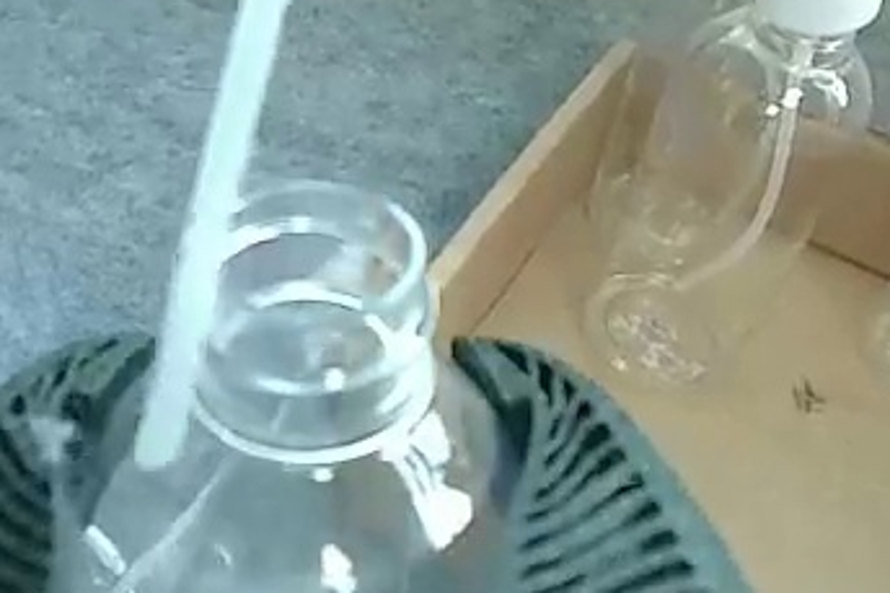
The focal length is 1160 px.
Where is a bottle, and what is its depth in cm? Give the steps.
Location: (767, 97)
Opposite edges: (685, 45), (856, 137)
Size in pixels = √((856 − 685)² + (137 − 45)²) = 194 px
True size ≈ 3.9 cm
Depth = focal length × true size / size in pixels = 1160 × 3.9 / 194 = 23.3 cm
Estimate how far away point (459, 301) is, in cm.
26.4
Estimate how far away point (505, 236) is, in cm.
27.9
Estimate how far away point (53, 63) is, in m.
0.357
